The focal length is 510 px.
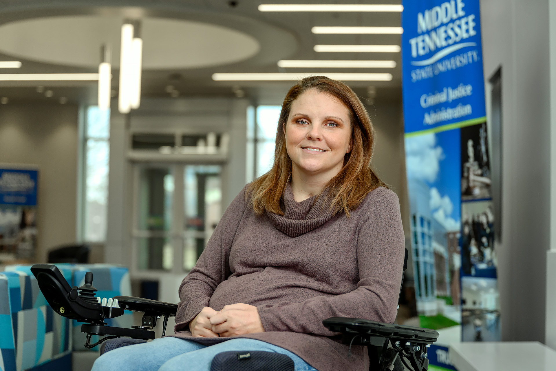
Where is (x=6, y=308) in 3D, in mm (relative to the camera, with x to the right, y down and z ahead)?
(-1051, 478, 1988)

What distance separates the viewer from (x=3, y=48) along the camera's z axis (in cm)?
770

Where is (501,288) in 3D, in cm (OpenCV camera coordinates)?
(175, 81, 404)

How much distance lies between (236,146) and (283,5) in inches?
204

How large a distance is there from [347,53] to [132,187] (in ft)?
19.1

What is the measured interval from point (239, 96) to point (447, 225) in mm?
8293

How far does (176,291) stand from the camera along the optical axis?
396cm

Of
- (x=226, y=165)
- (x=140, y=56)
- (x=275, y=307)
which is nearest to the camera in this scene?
(x=275, y=307)

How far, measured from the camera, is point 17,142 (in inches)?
460

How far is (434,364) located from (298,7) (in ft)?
14.4

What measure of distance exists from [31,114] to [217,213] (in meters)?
4.80

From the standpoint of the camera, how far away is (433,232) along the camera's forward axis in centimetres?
319

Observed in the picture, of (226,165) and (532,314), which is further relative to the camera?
(226,165)

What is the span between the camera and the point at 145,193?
11312mm

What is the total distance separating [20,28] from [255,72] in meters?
3.68

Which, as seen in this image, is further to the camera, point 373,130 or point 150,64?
point 150,64

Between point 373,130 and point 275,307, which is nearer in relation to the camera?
point 275,307

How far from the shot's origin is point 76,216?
38.9 ft

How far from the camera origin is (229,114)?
1102 cm

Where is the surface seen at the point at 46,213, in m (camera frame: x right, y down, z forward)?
(-5.33, 0.64, 11.79)

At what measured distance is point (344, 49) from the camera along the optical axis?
7.59m

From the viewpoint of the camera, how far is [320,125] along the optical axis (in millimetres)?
1624

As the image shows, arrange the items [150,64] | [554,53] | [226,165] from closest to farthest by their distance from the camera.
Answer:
[554,53] → [150,64] → [226,165]
